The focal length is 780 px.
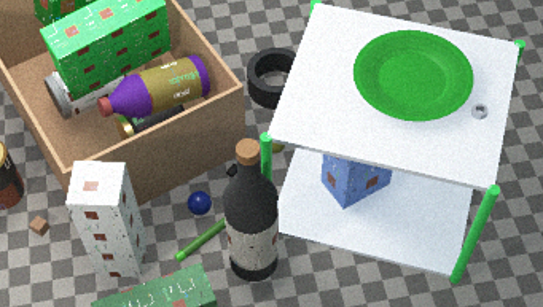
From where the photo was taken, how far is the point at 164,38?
131.5 cm

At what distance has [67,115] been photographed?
1.339 m

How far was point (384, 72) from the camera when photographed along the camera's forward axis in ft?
3.611

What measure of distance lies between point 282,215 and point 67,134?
1.342ft

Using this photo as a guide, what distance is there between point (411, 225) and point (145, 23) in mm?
525

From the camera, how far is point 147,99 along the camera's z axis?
1.226m

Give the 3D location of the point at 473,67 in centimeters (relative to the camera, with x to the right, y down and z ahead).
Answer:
(28.1, -11.9, 111.0)

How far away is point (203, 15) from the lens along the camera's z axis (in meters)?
1.530

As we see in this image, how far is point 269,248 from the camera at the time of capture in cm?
113.3

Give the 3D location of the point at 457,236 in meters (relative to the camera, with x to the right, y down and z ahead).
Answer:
(0.293, 0.131, 1.235)

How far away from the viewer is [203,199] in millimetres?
1243

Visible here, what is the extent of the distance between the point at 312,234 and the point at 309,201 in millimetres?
62

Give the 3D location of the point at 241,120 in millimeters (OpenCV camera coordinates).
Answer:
(-49, -53, 1267)

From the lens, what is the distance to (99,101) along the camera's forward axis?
1.219 meters

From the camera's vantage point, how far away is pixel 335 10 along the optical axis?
1176 millimetres
